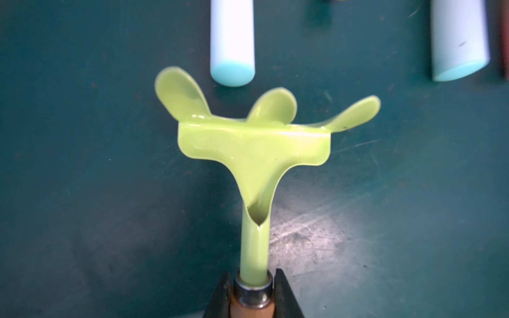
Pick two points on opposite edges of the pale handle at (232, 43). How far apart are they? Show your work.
True size ~ 2.4 cm
Edges: (210, 43), (254, 43)
Size in pixels = 254 - 210 = 44 px
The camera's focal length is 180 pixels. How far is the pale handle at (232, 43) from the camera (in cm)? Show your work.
Depth = focal length * true size / size in pixels = 180 * 2.4 / 44 = 9.8 cm
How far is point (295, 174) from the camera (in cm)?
12.2
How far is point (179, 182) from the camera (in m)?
0.110
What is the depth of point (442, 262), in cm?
14.3
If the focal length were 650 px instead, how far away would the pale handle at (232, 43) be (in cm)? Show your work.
Depth = focal length * true size / size in pixels = 650 * 2.4 / 44 = 35.5 cm
